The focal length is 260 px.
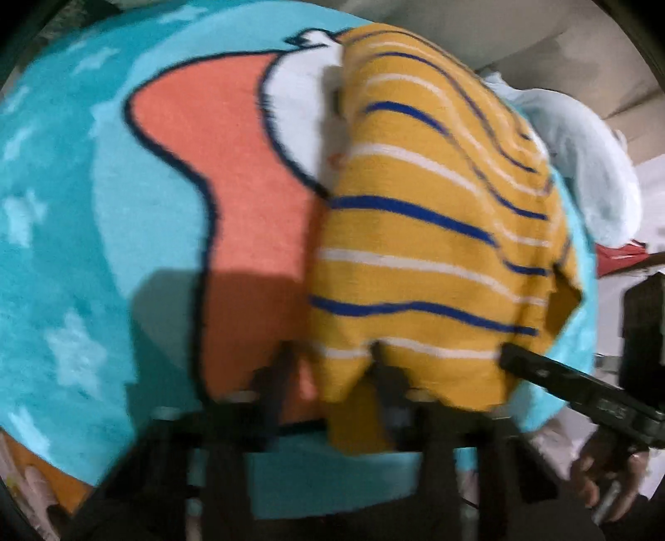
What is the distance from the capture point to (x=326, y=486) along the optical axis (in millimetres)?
122

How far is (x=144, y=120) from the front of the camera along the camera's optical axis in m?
0.110

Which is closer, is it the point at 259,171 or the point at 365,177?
the point at 365,177

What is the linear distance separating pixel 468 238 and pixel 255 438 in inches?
4.54

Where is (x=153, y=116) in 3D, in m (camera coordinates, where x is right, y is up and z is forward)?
(-0.118, 0.108, 0.113)

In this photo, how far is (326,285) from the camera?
4.03 inches

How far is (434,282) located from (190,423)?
11.0 centimetres

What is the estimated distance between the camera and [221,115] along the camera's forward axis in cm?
12.8

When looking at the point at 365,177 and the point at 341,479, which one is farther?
the point at 341,479

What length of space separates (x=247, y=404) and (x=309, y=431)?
0.067 metres

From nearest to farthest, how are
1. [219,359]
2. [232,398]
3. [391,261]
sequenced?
[232,398] → [391,261] → [219,359]

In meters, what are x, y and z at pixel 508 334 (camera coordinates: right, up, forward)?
(0.116, -0.036, 0.135)

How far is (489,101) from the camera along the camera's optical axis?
110 mm

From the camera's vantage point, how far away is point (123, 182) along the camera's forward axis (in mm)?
105

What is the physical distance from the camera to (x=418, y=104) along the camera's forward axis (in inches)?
3.36

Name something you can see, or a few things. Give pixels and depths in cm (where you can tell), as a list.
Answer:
- turquoise cartoon blanket (83,208)
- yellow knit garment (432,233): 9.8 cm

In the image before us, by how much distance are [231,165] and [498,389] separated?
0.219 meters

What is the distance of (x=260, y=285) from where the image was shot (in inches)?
5.04
